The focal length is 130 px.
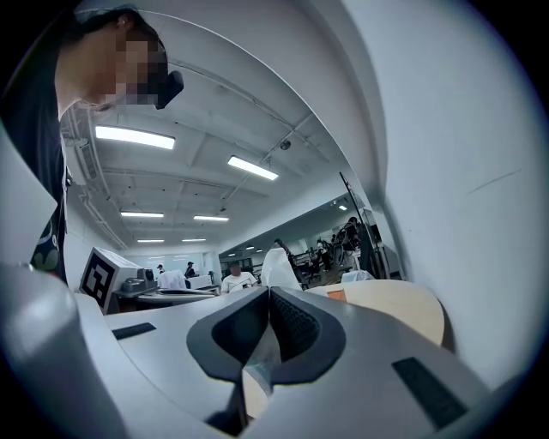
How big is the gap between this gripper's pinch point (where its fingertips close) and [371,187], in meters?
1.49

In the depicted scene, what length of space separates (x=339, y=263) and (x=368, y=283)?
1.98m

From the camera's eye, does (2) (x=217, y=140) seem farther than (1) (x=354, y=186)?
No

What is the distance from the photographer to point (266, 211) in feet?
15.05

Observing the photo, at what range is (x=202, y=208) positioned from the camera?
15.358 ft

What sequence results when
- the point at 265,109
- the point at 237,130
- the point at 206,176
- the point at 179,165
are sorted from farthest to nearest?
the point at 206,176, the point at 179,165, the point at 237,130, the point at 265,109

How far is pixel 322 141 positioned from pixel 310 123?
634 millimetres

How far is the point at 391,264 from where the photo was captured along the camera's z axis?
2026 mm

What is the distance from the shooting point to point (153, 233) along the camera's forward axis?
15.277 ft

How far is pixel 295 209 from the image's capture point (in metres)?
3.83

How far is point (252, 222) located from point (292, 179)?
88.78 inches

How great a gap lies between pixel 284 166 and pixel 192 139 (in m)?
2.23

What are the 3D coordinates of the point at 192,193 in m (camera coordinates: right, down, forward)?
(-2.563, -0.868, 3.659)

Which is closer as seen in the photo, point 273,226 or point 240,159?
point 240,159

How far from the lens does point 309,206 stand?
3535 millimetres

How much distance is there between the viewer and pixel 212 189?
377.2 cm

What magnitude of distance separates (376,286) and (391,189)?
1.980ft

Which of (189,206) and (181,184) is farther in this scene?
(189,206)

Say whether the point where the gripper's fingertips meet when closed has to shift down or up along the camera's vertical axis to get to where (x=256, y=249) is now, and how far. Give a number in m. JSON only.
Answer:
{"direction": "down", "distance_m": 1.190}

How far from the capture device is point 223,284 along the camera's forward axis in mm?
1931

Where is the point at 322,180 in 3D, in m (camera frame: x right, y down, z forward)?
(1.299, -1.085, 3.279)

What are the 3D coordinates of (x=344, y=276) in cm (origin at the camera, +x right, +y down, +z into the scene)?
(82.8, 65.4, 134.1)

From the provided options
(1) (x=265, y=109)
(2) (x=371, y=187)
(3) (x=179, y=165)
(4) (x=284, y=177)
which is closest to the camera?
(2) (x=371, y=187)

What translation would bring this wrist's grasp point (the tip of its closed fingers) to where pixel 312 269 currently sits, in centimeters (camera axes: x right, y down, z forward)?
(124.3, 150.4, 377.5)

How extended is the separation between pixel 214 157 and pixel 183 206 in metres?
2.72

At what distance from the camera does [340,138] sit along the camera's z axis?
1.610ft

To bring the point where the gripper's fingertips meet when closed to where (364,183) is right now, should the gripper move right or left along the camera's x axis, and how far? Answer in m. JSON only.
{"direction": "right", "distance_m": 0.818}
